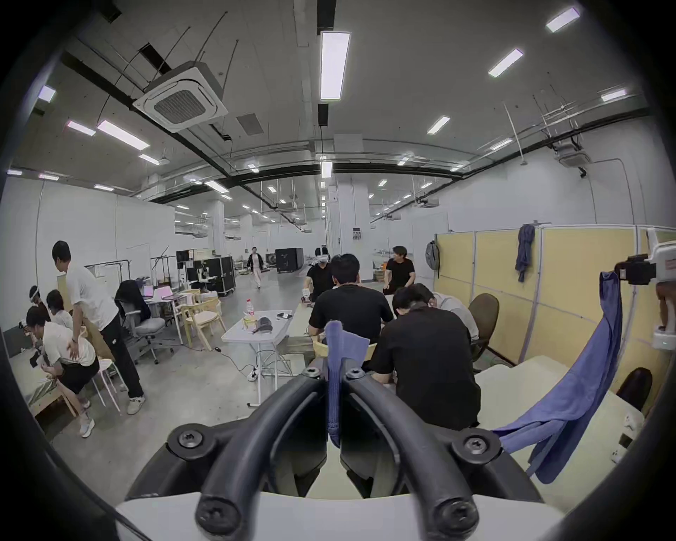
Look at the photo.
Q1. Which object, the surface at <171, 192> or the surface at <249, 358>, has more distance to the camera?
A1. The surface at <171, 192>.

Q2. From where this photo was taken, how far away is the surface at <350, 241>?
A2. 6.34 metres.

Q3. i need the depth for the surface at <459, 348>
A3. 0.67 metres.

